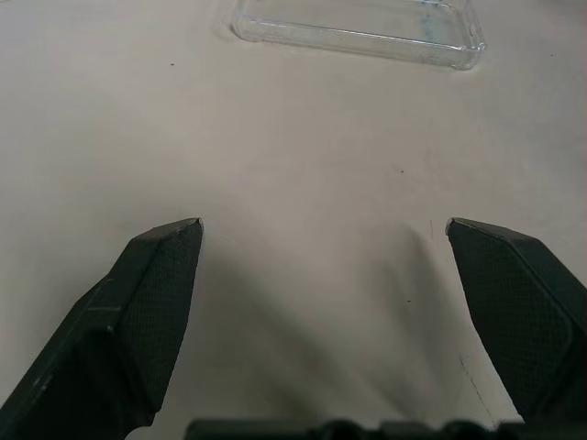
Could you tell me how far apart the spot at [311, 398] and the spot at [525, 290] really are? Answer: Best guess: 2.2 inches.
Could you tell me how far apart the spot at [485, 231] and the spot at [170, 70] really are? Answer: Best guess: 5.4 inches.
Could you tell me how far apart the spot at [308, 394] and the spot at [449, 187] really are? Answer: Best guess: 3.3 inches.
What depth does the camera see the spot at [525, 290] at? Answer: It's 2.7 inches away.
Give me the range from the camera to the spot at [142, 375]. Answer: Its depth is about 2.5 inches.
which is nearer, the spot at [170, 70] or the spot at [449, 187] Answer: Going with the spot at [449, 187].
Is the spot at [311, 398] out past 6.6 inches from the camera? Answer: no
